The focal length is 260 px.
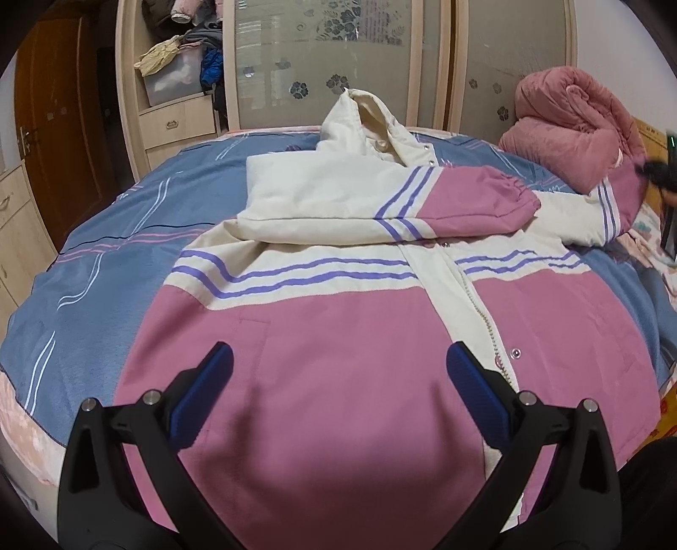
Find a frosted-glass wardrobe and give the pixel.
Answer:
(321,63)

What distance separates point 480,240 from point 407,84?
95.2 cm

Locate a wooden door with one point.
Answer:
[55, 126]

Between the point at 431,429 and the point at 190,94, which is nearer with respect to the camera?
the point at 431,429

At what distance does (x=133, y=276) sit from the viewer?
217 mm

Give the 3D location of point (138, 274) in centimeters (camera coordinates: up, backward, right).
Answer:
(-0.6, -21.8, -21.5)

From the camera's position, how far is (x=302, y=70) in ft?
2.681

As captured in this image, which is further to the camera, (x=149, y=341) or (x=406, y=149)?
(x=406, y=149)

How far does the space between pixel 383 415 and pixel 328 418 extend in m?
0.031

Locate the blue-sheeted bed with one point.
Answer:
[105, 270]

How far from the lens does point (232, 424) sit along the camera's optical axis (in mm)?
119

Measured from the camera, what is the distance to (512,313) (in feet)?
0.628

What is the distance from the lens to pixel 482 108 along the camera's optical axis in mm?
931

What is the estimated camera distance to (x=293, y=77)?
833 mm

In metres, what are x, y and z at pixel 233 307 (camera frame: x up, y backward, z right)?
(-0.029, -0.187, -0.082)

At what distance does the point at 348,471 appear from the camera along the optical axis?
106mm

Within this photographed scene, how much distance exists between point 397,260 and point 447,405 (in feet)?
0.493

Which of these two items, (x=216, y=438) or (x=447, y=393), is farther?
(x=447, y=393)

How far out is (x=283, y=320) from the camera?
0.589ft

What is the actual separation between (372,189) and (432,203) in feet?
0.262
